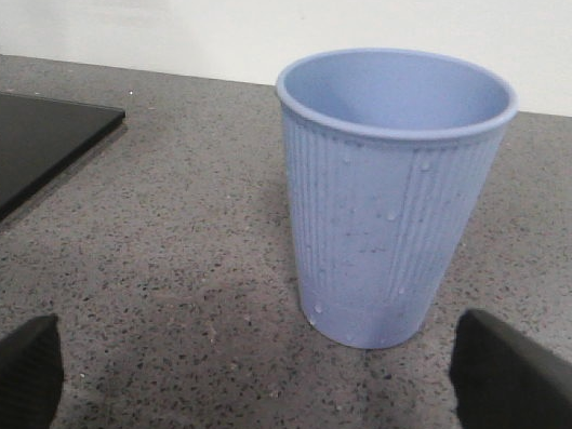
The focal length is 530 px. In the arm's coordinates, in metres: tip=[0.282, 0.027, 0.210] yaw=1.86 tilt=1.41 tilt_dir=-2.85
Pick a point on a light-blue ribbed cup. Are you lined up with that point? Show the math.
Light-blue ribbed cup: at (380, 264)
Going straight down, the gripper lands: below the image
Offset right in the image ≈ 0.039 m
Offset up in the image ≈ 0.059 m
Image right, in the arm's axes = (cos(yaw), sin(yaw)) = (cos(1.86), sin(1.86)) = (-0.285, 0.958)
Image up, in the arm's axes = (-sin(yaw), cos(yaw)) = (-0.958, -0.285)
Move = offset right * image right + offset up * image up = 0.039 * (-0.285, 0.958) + 0.059 * (-0.958, -0.285) = (-0.068, 0.021) m
New position = tip + move = (0.282, 0.027) + (-0.068, 0.021) = (0.214, 0.048) m
Length of the move = sqrt((-0.068)^2 + 0.021^2) = 0.071 m
Lined up (within 0.02 m)? 0.071 >= 0.02, so no
